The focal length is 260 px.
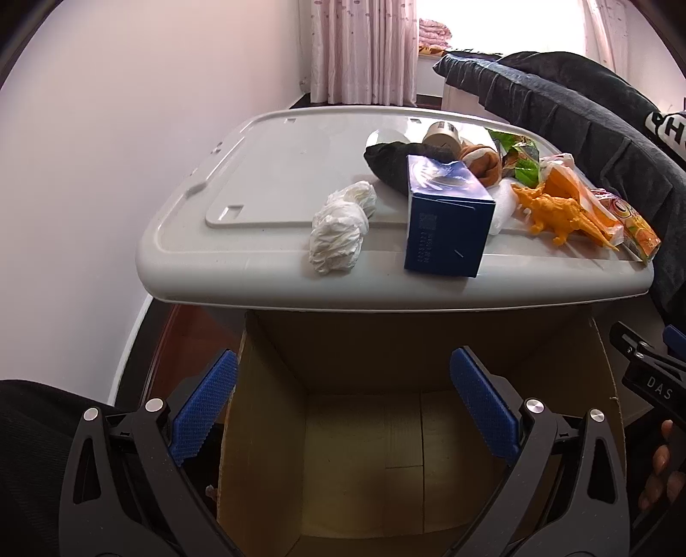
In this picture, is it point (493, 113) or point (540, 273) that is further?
point (493, 113)

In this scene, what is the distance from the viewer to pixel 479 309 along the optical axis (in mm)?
169

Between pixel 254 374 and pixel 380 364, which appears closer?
pixel 254 374

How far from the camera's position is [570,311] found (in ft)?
0.681

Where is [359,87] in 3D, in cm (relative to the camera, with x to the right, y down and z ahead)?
(10.7, -141.7, 157.5)

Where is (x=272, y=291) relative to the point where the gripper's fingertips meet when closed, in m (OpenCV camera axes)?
(-0.047, -0.026, 0.039)

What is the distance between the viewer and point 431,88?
1.627 m

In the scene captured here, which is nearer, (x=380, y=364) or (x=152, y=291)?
(x=152, y=291)

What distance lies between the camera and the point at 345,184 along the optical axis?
9.82 inches

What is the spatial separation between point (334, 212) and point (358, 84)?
6.466 feet

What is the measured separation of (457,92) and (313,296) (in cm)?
137.3

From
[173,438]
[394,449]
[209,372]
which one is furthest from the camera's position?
[394,449]

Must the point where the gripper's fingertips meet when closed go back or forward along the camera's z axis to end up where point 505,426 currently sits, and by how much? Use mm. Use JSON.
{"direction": "back", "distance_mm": 71}

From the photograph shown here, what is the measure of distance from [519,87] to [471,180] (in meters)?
0.685

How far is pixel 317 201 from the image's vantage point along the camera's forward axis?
0.232 m

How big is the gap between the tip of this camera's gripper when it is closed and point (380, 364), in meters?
0.191

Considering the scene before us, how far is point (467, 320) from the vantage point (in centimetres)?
21.8

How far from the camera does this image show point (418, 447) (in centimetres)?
36.9

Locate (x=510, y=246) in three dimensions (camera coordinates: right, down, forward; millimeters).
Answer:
(140, -28, 191)

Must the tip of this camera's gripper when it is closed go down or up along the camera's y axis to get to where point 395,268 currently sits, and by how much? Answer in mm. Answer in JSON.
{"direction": "up", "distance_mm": 42}

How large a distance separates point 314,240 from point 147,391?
0.586 metres

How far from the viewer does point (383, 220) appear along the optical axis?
0.207m

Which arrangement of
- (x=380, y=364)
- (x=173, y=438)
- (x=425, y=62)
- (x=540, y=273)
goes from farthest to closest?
(x=425, y=62) > (x=380, y=364) > (x=540, y=273) > (x=173, y=438)

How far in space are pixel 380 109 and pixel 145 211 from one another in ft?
1.820

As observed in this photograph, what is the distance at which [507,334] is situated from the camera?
9.55 inches

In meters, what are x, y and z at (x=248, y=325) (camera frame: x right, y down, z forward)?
(-0.079, 0.039, 0.204)

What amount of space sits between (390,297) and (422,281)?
0.92 inches
